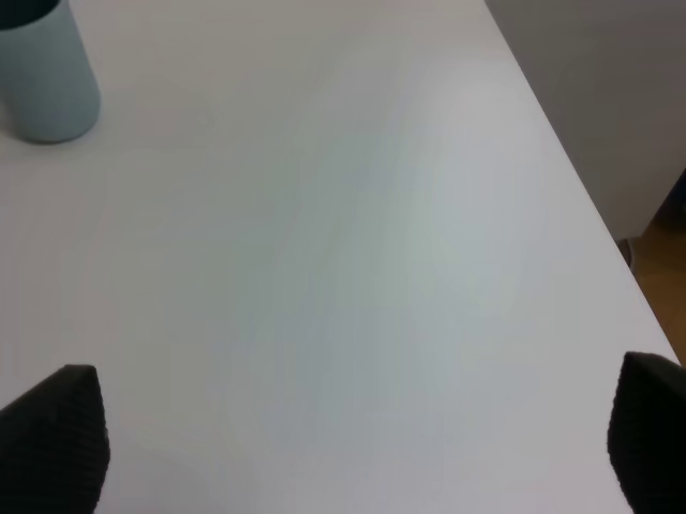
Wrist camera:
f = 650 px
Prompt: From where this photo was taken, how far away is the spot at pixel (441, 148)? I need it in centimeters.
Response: Somewhere near 50 cm.

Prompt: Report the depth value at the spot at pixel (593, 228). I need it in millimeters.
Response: 460 mm, roughly.

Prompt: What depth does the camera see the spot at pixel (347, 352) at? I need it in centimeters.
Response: Close to 38 cm.

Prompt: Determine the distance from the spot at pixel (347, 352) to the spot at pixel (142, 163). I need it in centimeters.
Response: approx 20 cm

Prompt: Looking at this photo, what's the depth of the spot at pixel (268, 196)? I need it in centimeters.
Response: 45 cm, roughly.

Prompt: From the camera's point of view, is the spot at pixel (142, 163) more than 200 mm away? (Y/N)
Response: Y

